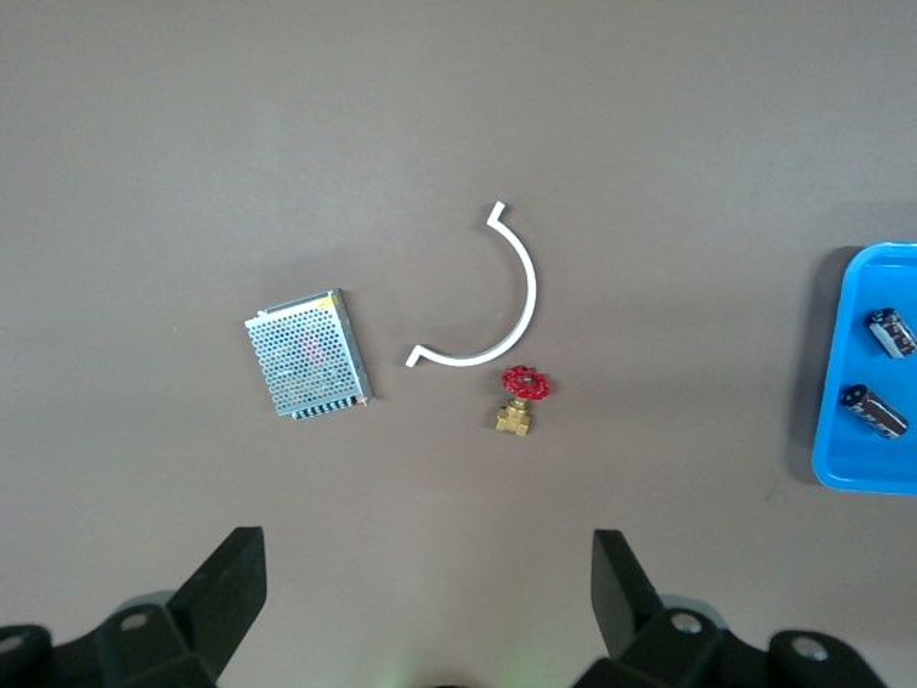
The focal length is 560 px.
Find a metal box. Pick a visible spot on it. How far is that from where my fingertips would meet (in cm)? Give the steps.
Where the fingertips would meet: pixel (428, 560), depth ≈ 16.4 cm
Metal box: pixel (304, 340), depth ≈ 59.5 cm
Forward = object depth - fingertip depth = 59.5 - 16.4 = 43.1 cm
Right of the fingertips ≈ -16.0 cm
Down from the fingertips ≈ -7.3 cm
Total distance = √(forward² + right² + down²) = √(43.1² + (-16.0)² + (-7.3)²) = 46.5 cm
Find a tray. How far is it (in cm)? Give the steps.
Position in the image: (854, 459)
Edge pixels: (864, 250), (864, 490)
Size in the image = 490 - 250 = 240 px
Actual size ≈ 25.7 cm
Distance = focal length × actual size / size in the image = 560 × 25.7 / 240 = 60.0 cm
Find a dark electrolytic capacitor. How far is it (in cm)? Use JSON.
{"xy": [864, 402], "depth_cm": 57.7}
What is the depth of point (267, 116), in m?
0.58
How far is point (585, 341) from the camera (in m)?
0.61
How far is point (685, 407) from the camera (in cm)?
61.7
